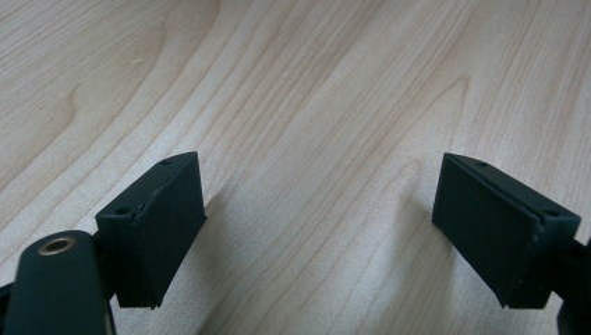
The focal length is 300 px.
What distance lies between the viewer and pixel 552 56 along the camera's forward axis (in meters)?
0.137

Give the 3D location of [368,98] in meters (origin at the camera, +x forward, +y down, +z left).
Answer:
(0.126, -0.029, -0.030)

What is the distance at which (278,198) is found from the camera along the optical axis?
4.18 inches

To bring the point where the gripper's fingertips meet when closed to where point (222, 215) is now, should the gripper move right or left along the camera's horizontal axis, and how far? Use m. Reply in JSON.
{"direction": "left", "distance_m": 0.035}

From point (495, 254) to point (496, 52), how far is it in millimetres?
109

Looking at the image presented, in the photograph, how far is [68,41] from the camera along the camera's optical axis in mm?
139

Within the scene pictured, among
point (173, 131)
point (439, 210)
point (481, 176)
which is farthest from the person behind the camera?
point (173, 131)

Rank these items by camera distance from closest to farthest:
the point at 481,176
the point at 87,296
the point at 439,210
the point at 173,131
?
the point at 87,296 → the point at 481,176 → the point at 439,210 → the point at 173,131

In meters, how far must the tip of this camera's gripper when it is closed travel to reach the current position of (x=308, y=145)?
0.016

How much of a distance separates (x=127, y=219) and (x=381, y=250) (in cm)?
7.5

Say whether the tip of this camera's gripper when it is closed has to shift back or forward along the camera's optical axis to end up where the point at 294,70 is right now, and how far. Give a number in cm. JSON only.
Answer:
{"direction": "forward", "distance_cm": 1.8}

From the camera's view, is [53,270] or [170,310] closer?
[53,270]

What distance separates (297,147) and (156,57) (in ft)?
0.254

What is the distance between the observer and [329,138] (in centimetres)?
11.7

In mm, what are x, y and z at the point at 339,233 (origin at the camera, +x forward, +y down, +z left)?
(101, 22, -15)

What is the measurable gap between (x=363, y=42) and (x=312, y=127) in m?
0.053

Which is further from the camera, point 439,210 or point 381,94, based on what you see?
point 381,94

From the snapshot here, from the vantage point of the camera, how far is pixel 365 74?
13.1cm

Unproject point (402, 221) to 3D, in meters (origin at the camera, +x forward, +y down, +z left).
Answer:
(0.103, 0.018, -0.036)

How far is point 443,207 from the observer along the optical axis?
0.294 feet

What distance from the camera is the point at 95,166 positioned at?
0.364ft

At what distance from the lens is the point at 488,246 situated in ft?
0.240

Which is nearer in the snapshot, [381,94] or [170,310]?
[170,310]

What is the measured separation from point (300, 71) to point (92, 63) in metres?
0.092

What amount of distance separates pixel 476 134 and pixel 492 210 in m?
0.058

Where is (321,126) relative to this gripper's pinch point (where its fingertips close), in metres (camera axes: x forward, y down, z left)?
(0.006, -0.024, -0.001)

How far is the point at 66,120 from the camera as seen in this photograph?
0.120 metres
